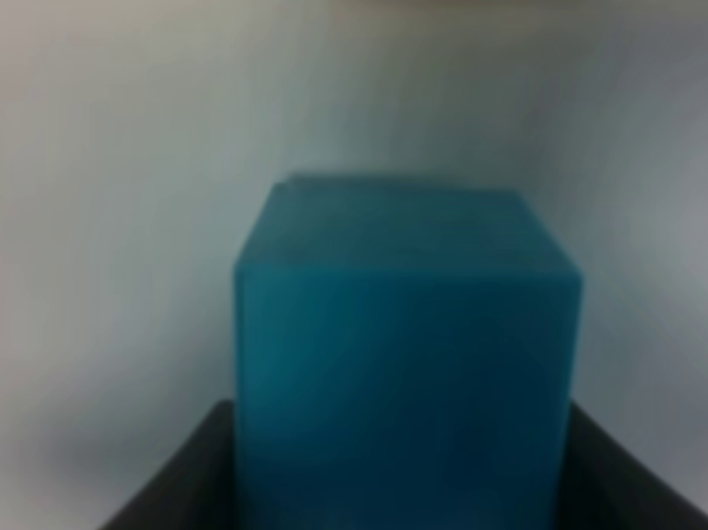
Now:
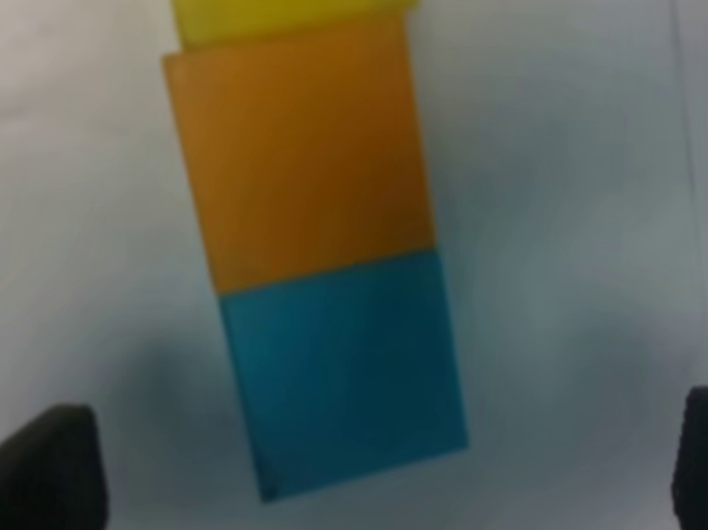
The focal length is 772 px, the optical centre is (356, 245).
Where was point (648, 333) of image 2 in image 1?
out of view
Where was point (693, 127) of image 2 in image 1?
out of view
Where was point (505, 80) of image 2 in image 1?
out of view
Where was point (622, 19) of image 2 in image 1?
out of view
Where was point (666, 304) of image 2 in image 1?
out of view
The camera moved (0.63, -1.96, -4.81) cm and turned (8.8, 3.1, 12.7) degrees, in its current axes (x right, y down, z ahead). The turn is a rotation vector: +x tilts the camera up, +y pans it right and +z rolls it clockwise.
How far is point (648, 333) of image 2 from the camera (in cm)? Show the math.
In image 1: out of view, so can't triangulate
Estimated depth ≈ 20.4 cm
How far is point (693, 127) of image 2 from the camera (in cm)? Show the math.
In image 1: out of view, so can't triangulate
Estimated depth ≈ 19.6 cm
